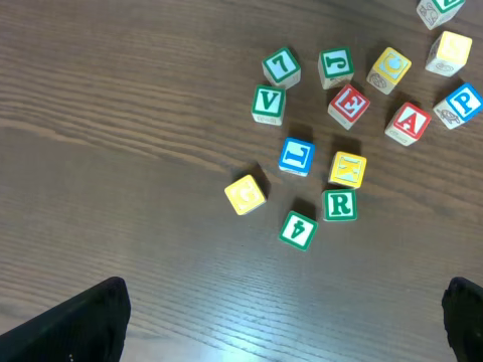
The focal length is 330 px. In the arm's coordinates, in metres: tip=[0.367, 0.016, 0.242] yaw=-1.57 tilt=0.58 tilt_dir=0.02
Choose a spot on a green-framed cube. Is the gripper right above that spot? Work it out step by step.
Green-framed cube: pixel (297, 234)
Going straight down, the gripper lands at: (284, 243)
Offset right in the picture ≈ 0.012 m
Offset up in the picture ≈ 0.010 m
Picture right, in the arm's axes = (cos(yaw), sin(yaw)) = (cos(-1.57), sin(-1.57)) = (0.001, -1.000)
Picture up, in the arm's axes = (-sin(yaw), cos(yaw)) = (1.000, 0.001)
Move = offset right × picture right + offset up × picture up = 0.012 × (0.001, -1.000) + 0.010 × (1.000, 0.001) = (0.010, -0.012) m
Goal = tip + move = (0.367, 0.016) + (0.010, -0.012) = (0.377, 0.004) m
Length of the move = √(0.010² + (-0.012)²) = 0.016 m
Lined up (within 0.02 m)? 0.016 < 0.02, so yes
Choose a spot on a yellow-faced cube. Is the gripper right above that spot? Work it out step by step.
Yellow-faced cube: pixel (246, 196)
Going straight down, the gripper lands at: (284, 243)
Offset right in the picture ≈ -0.038 m
Offset up in the picture ≈ 0.046 m
Picture right, in the arm's axes = (cos(yaw), sin(yaw)) = (cos(-1.57), sin(-1.57)) = (0.001, -1.000)
Picture up, in the arm's axes = (-sin(yaw), cos(yaw)) = (1.000, 0.001)
Move = offset right × picture right + offset up × picture up = -0.038 × (0.001, -1.000) + 0.046 × (1.000, 0.001) = (0.046, 0.038) m
Goal = tip + move = (0.367, 0.016) + (0.046, 0.038) = (0.413, 0.054) m
Length of the move = √(0.046² + 0.038²) = 0.060 m
Lined up (within 0.02 m)? 0.060 ≥ 0.02, so no
